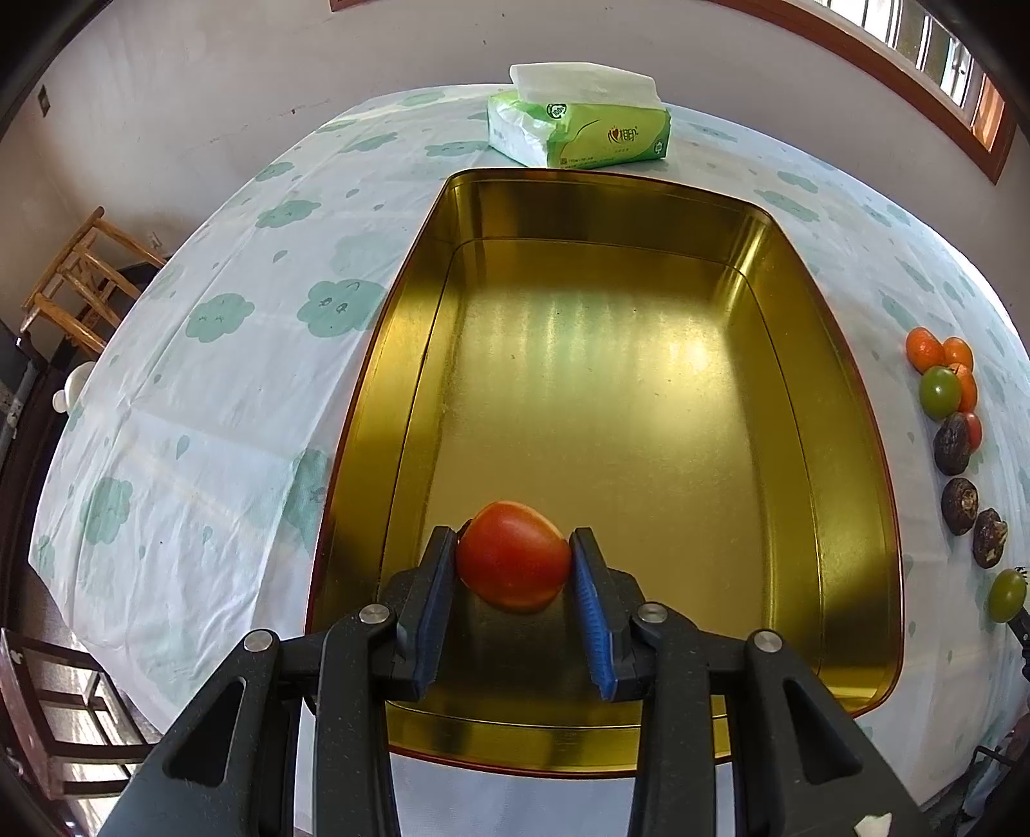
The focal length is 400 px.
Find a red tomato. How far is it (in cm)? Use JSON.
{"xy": [513, 556], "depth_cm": 10.8}
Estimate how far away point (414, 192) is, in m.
0.253
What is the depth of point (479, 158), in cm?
27.7
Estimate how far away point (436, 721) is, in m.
0.108
